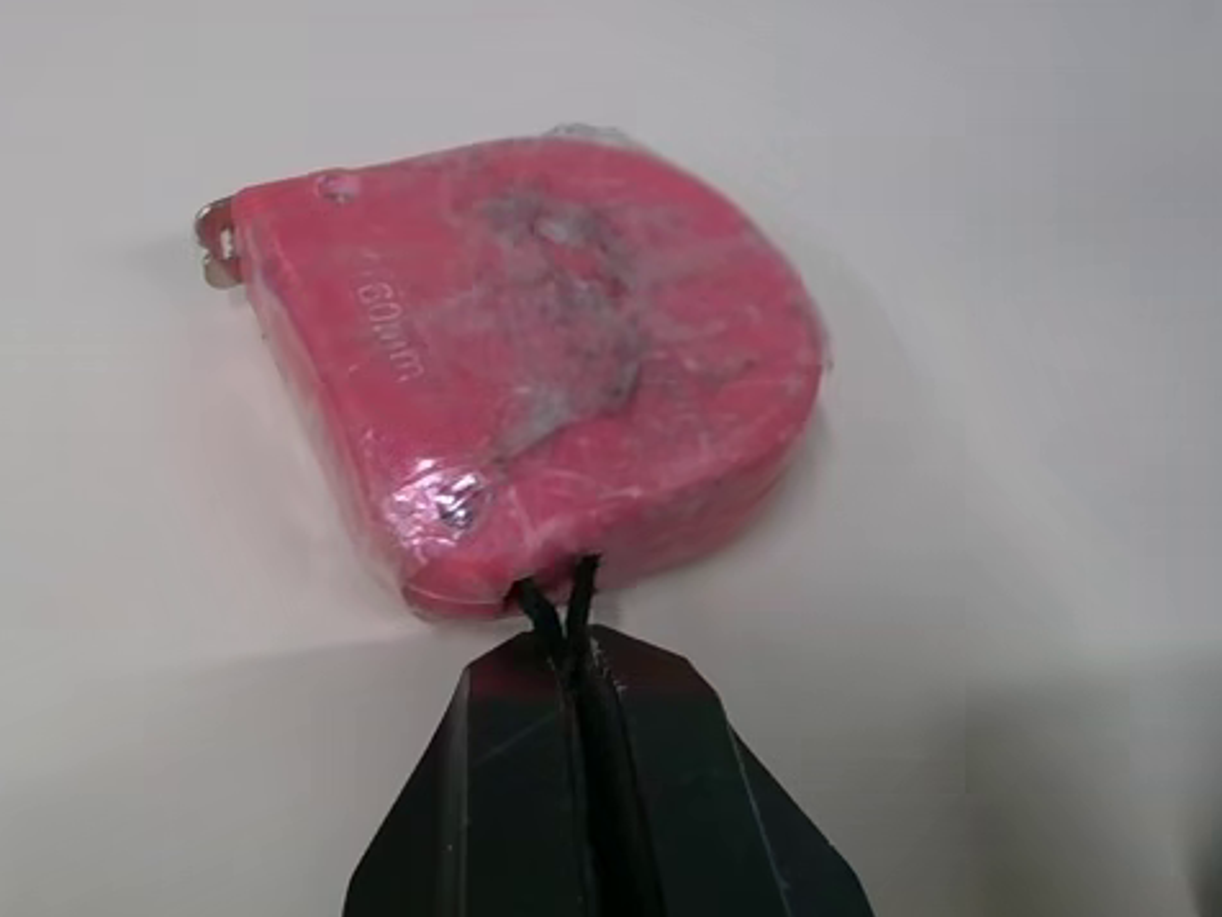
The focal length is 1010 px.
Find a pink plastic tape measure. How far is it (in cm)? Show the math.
Pixel: (537, 358)
Opposite edges: (310, 418), (807, 291)
Span in the image = √((807 − 310)² + (418 − 291)²) = 513 px
Actual span ≈ 5.5 cm
Distance = focal length × actual span / span in the image = 1010 × 5.5 / 513 = 10.8 cm
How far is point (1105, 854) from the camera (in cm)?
9.3
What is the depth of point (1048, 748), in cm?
9.8
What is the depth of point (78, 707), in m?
0.095
